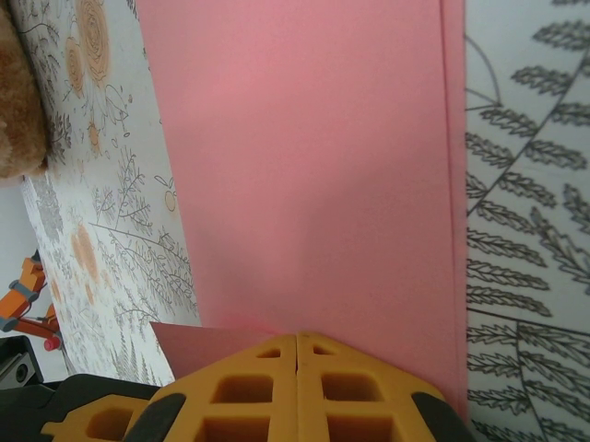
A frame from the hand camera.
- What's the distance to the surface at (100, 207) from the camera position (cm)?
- approximately 21.5 cm
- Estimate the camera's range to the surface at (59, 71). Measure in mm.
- approximately 215 mm
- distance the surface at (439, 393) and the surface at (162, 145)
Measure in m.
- approximately 0.115 m
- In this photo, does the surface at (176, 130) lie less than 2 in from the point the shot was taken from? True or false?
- false
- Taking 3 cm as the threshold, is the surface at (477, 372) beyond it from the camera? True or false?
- true
